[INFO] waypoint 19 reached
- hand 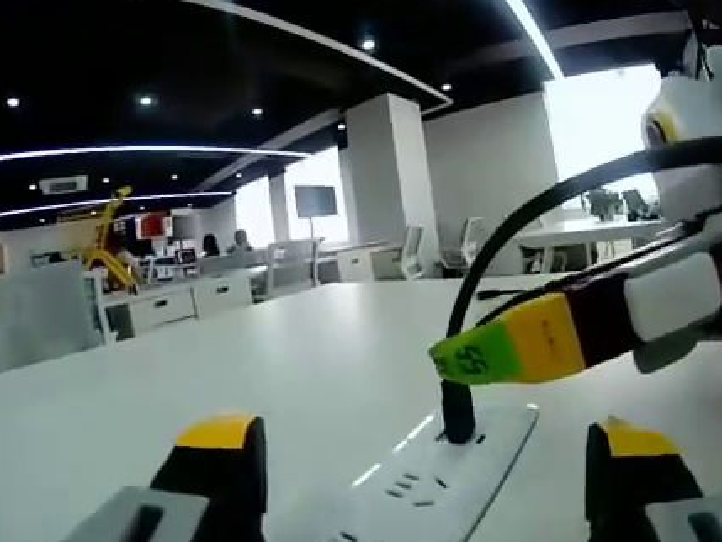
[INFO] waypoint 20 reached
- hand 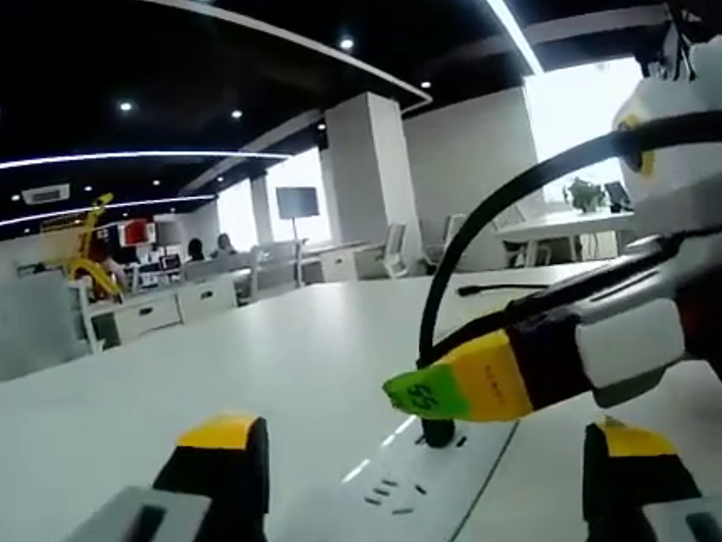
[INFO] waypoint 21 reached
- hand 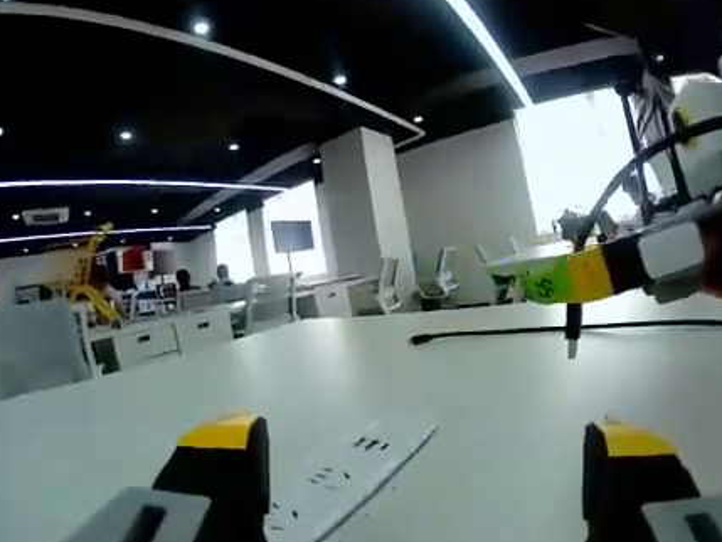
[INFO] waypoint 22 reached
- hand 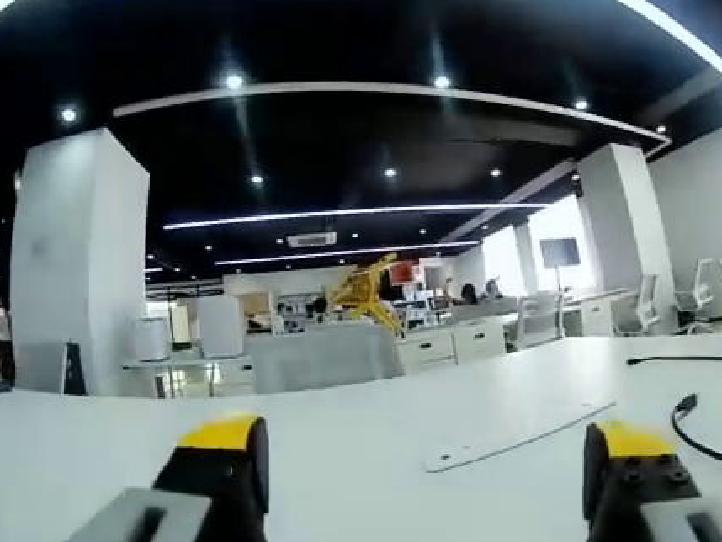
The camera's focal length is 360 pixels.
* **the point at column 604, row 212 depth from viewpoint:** 3.63 m
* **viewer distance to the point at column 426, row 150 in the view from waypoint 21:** 5.10 m
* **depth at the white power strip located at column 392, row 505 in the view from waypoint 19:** 0.12 m
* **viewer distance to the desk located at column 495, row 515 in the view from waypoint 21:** 0.13 m
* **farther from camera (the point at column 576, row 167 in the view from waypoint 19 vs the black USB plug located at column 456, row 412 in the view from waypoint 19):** the point at column 576, row 167 in the view from waypoint 19
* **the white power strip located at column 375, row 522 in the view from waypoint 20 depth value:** 0.11 m
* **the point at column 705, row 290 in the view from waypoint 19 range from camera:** 0.08 m
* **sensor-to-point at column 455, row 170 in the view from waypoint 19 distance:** 4.93 m
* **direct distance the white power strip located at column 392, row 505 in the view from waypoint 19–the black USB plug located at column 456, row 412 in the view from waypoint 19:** 0.05 m
